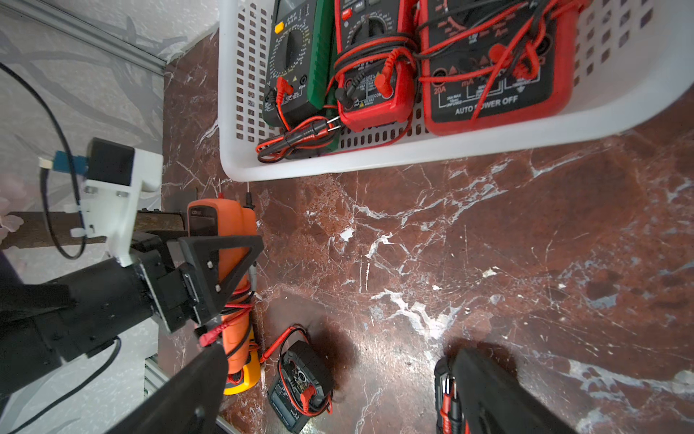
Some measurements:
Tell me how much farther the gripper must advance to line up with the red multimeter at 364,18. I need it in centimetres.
Around 23.1 cm.
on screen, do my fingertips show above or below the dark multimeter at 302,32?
Below.
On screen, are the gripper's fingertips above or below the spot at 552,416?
Above.
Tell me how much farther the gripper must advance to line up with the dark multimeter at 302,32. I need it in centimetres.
Around 25.0 cm.
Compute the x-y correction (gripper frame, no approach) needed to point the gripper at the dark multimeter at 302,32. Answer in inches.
1.6 in to the left / 5.4 in up.
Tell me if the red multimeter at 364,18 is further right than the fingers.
Yep.
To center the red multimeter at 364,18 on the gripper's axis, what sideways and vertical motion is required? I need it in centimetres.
2.3 cm to the right / 14.4 cm up.
